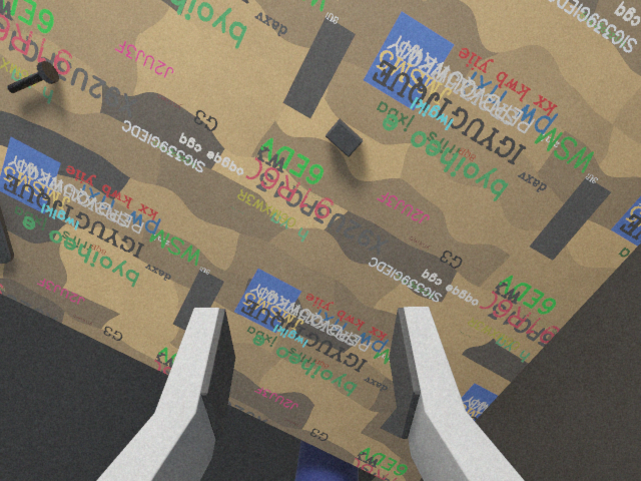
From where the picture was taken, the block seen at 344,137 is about 38.5 centimeters away.
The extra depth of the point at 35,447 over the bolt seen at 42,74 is 121.8 centimeters.
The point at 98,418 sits 152.5 centimeters from the camera.
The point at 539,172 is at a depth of 39.9 centimeters.
